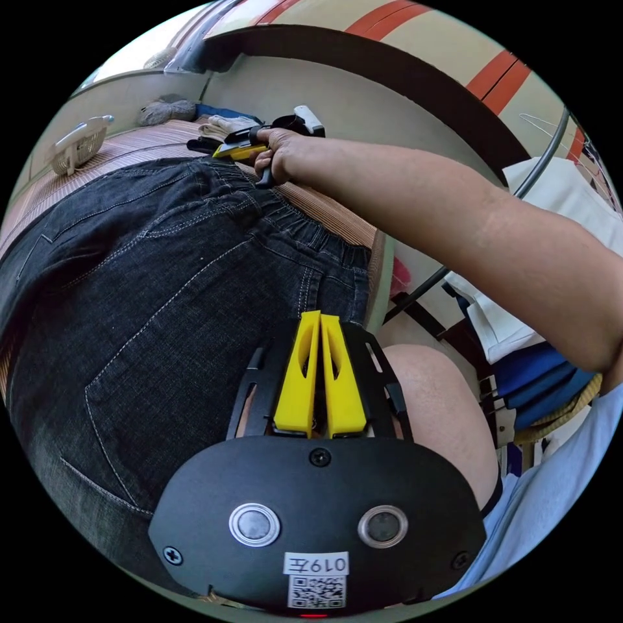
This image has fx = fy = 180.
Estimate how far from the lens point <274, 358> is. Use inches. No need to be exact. 3 in
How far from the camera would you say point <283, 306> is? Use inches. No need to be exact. 8 in
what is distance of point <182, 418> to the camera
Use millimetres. 108 mm
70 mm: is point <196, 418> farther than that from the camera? Yes
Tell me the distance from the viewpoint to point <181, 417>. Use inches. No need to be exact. 4 in
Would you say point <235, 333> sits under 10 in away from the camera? Yes
